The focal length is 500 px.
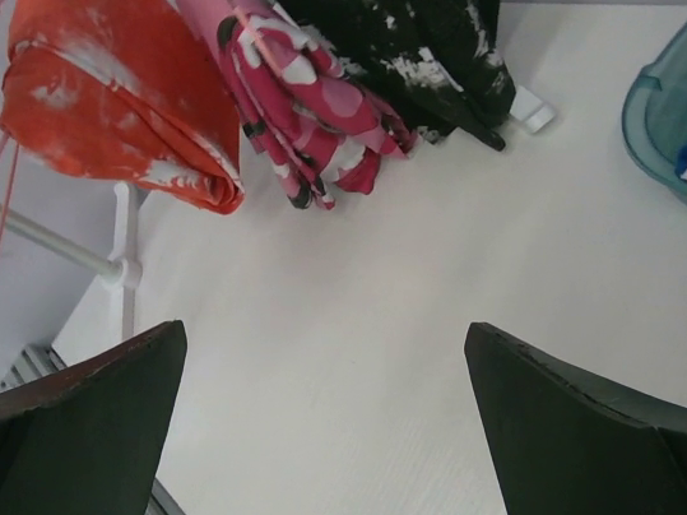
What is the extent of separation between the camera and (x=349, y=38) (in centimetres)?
48.7

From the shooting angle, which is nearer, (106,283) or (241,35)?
(241,35)

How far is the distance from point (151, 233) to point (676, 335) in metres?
0.684

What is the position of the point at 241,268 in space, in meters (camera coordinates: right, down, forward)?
(-0.129, 0.015, 0.643)

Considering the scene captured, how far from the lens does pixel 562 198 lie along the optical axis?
474 millimetres

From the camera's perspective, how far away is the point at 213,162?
1.514ft

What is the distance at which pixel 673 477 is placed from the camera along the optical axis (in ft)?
0.208

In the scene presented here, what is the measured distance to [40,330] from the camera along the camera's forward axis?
2.680 feet

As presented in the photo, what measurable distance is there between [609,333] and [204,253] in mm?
502

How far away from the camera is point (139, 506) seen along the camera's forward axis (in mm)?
114

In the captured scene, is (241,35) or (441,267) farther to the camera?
(441,267)

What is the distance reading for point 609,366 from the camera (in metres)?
0.397

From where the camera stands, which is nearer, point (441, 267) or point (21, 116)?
point (21, 116)

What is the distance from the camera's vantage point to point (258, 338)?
583 millimetres

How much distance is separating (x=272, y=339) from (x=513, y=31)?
0.459 m

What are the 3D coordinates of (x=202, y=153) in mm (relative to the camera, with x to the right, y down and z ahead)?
(-128, -95, 455)

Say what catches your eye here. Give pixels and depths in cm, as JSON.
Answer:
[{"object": "table", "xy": [321, 383], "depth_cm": 51.7}]

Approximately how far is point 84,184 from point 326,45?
500 mm
